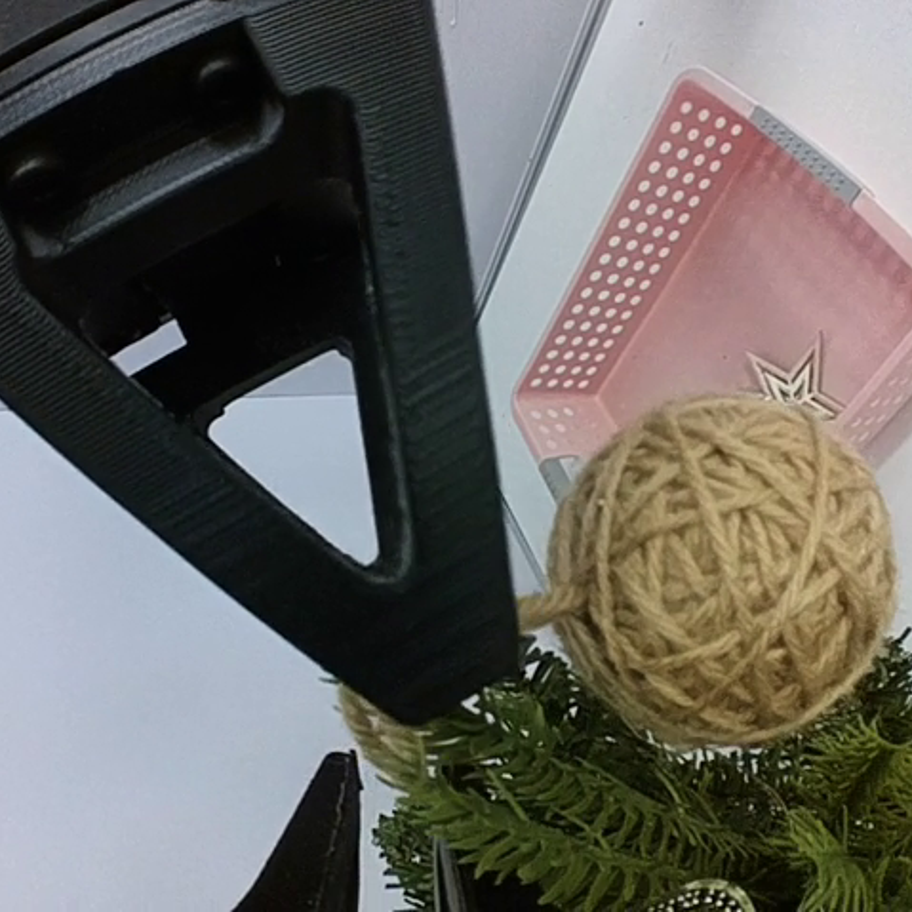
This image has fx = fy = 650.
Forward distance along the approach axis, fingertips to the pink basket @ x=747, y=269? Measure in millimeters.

328 mm

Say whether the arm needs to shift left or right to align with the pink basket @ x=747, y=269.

right

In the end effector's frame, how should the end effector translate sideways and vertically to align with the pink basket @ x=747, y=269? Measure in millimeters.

right 227 mm and up 31 mm

